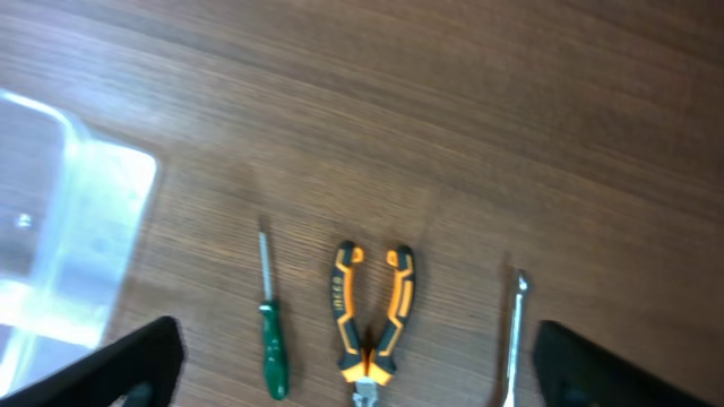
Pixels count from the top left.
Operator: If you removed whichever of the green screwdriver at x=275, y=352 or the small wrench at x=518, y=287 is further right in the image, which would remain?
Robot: The green screwdriver.
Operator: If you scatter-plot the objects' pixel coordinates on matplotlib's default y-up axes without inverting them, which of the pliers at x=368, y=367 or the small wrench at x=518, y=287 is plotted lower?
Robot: The small wrench.
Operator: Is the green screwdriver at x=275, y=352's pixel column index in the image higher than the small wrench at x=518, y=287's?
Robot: No.
